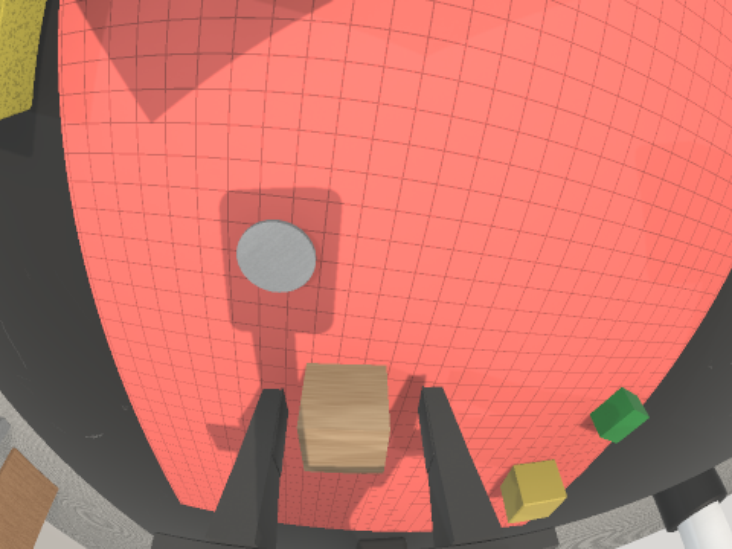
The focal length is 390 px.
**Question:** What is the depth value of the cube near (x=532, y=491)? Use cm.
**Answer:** roughly 16 cm

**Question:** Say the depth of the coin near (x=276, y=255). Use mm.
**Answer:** roughly 107 mm

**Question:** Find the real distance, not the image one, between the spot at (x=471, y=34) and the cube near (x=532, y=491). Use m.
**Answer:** roughly 0.20 m

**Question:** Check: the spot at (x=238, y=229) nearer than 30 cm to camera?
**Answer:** yes

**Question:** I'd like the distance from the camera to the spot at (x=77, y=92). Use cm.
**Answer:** roughly 8 cm

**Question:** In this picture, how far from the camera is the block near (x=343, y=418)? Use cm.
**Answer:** roughly 11 cm

